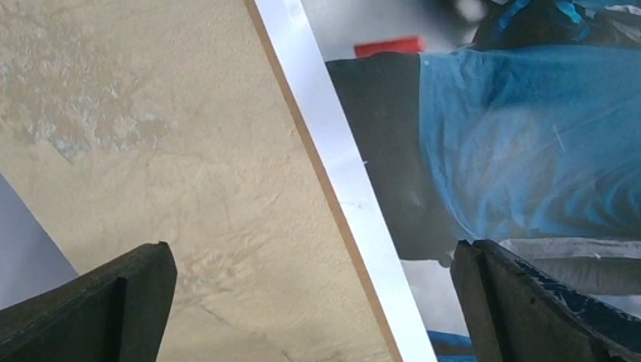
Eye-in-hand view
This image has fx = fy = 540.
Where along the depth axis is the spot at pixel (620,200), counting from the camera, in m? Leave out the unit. 0.18
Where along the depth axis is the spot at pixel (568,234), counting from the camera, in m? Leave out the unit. 0.19
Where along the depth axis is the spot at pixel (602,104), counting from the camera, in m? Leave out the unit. 0.17
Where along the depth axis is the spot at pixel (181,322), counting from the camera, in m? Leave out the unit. 0.31
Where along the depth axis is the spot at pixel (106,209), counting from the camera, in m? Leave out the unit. 0.28
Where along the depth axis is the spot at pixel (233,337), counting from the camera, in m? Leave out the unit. 0.30
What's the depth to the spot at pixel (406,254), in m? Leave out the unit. 0.23
